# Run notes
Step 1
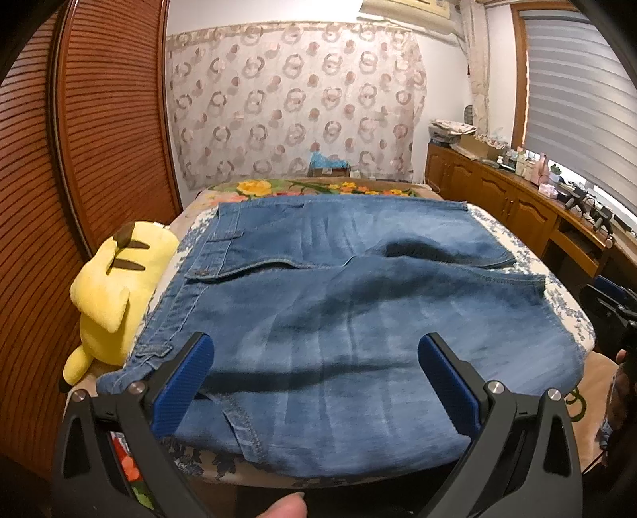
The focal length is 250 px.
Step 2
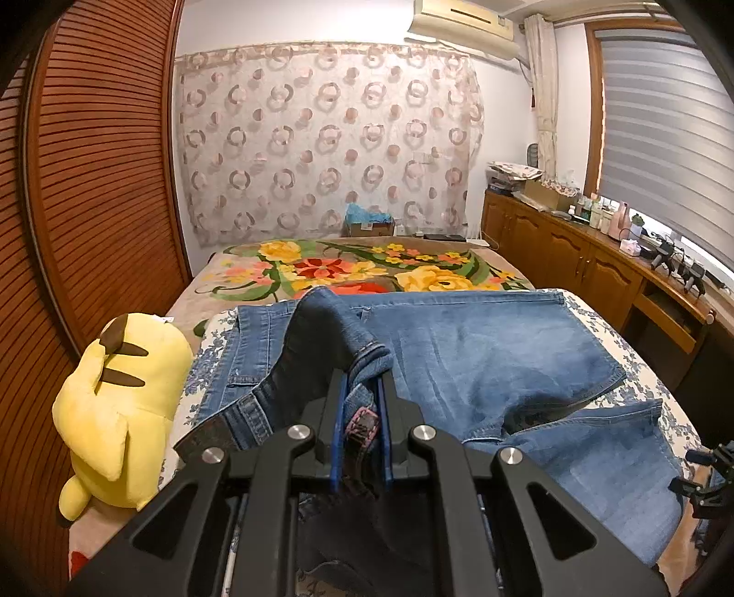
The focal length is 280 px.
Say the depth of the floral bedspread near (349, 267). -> 46.9 inches
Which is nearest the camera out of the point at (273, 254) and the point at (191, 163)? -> The point at (273, 254)
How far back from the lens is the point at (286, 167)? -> 69.5 inches
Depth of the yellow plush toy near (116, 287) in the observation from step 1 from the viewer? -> 14.9 inches
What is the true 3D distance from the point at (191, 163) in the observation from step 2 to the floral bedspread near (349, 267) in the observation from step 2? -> 59.7 inches
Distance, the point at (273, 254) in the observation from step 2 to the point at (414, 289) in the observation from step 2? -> 26.0 inches
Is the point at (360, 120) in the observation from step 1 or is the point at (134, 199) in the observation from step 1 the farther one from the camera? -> The point at (360, 120) in the observation from step 1
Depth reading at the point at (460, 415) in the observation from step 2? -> 8.8 inches
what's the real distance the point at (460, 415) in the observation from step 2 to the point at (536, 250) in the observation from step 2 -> 71.1 inches
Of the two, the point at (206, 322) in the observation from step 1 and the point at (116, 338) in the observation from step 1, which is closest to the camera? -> The point at (206, 322) in the observation from step 1
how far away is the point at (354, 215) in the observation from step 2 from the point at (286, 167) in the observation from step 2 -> 24.1 inches
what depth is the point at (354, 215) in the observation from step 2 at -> 77.9 inches
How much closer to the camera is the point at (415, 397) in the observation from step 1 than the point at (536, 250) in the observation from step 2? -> 56.7 inches
